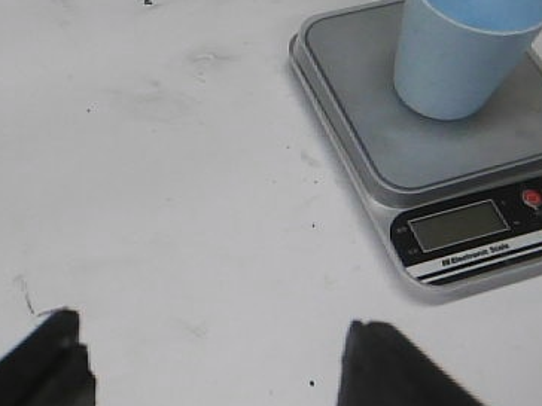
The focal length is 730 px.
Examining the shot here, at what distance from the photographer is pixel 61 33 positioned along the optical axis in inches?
19.69

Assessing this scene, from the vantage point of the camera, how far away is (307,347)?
1.291ft

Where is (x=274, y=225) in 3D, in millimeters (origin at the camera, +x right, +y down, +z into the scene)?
(2, 13, 433)

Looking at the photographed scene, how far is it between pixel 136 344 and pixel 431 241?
17.1 cm

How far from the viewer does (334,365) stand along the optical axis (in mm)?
389

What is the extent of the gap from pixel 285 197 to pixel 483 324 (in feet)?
0.437

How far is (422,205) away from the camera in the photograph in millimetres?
424

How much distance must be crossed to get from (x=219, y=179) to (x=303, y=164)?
0.177ft

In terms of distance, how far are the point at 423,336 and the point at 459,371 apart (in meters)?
0.025

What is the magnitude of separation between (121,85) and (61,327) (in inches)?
15.30

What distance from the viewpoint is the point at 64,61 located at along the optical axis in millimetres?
487

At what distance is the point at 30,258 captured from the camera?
0.405 m

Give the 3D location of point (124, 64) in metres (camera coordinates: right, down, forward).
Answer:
(-0.099, -0.094, 0.490)

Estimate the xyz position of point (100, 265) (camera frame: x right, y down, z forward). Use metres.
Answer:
(-0.096, 0.035, 0.407)

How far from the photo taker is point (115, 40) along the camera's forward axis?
50.1cm

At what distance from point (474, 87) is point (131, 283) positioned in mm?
216

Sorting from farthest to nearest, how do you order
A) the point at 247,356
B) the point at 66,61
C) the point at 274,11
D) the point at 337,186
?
the point at 274,11
the point at 66,61
the point at 337,186
the point at 247,356

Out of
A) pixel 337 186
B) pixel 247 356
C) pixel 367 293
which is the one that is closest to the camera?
pixel 247 356

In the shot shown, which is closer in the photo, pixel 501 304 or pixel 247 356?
pixel 247 356

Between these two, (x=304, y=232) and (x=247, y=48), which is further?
(x=247, y=48)

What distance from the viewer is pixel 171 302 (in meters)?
0.399

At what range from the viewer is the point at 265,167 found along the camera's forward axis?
45.5 cm

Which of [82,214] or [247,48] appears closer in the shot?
[82,214]
